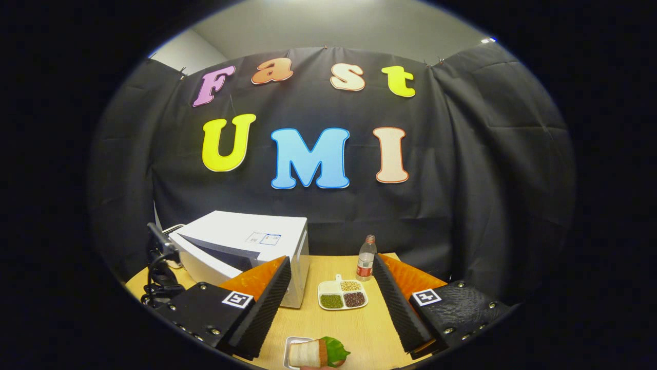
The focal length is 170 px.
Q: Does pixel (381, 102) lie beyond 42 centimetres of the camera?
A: yes
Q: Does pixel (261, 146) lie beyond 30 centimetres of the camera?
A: yes
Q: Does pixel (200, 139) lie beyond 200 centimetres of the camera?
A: no
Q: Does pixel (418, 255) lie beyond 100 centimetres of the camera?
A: no
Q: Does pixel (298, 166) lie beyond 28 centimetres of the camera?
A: yes
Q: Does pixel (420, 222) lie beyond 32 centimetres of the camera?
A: yes
